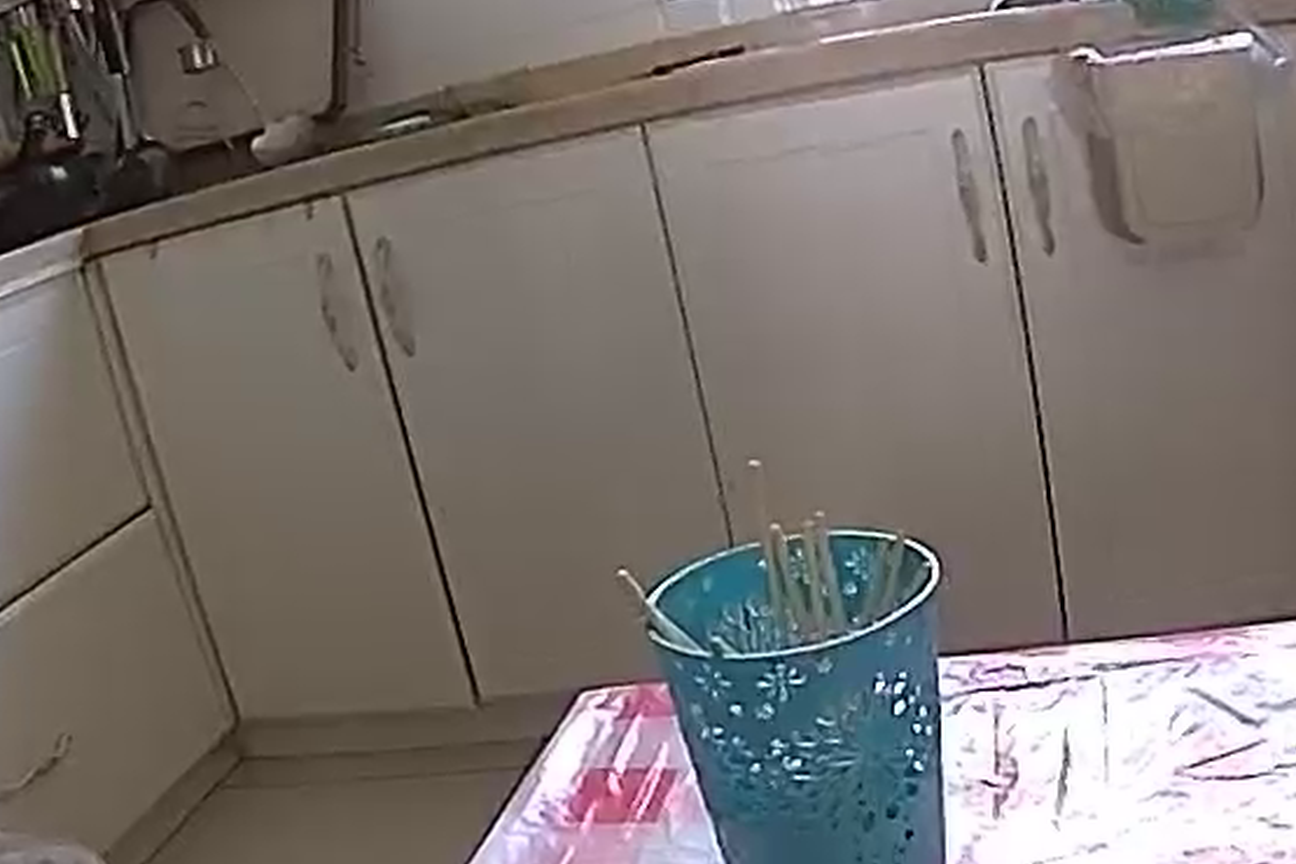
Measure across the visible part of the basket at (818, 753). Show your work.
True span ~ 10.7 cm
Opposite edges: (686, 745), (936, 738)
Span in the image = sqrt((936 - 686)**2 + (745 - 738)**2) = 250 px
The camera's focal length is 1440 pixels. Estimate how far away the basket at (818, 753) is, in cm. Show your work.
Depth = focal length * true span / span in the image = 1440 * 10.7 / 250 = 61.6 cm
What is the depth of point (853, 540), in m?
0.679
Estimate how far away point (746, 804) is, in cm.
61.2
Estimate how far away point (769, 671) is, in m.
0.573
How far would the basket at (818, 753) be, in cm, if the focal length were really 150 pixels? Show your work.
Depth = focal length * true span / span in the image = 150 * 10.7 / 250 = 6.4 cm
